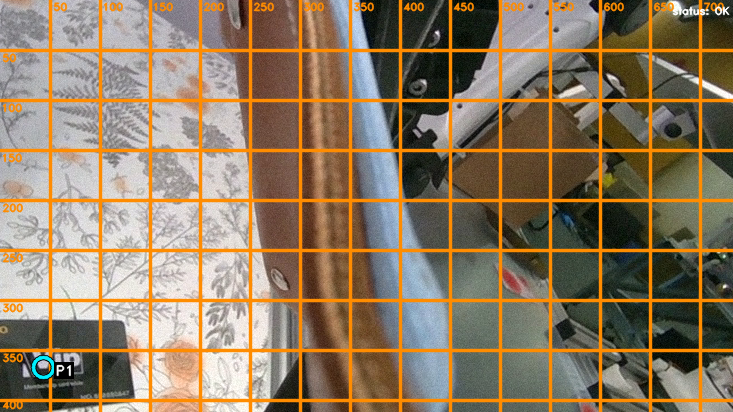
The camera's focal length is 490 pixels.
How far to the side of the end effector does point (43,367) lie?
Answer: 166 mm left
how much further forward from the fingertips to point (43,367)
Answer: 127 mm
